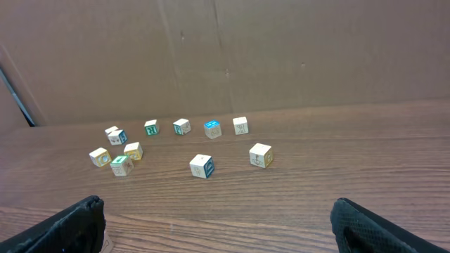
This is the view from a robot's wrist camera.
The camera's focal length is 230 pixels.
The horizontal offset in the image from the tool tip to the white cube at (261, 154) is 7 centimetres right.
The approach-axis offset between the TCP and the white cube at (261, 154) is 27 centimetres.
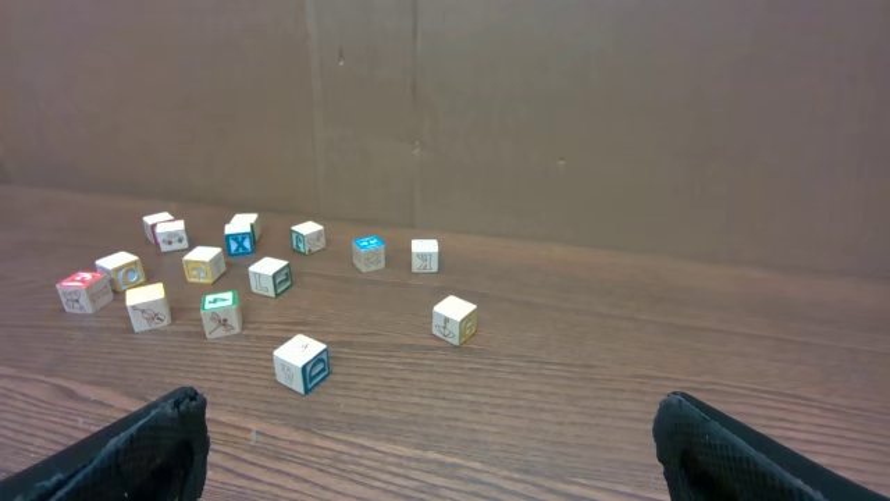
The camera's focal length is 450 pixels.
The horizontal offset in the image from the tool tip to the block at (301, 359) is 11 centimetres left.
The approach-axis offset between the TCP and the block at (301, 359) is 20 centimetres.
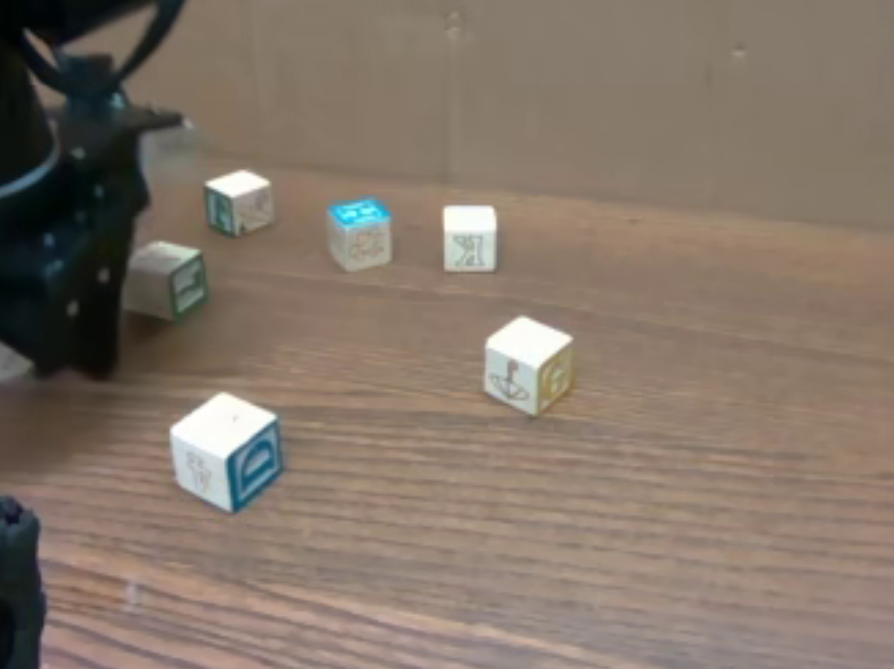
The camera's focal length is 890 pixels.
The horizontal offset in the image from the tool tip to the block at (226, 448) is 11 centimetres left.
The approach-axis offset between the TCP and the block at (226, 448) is 20 centimetres.
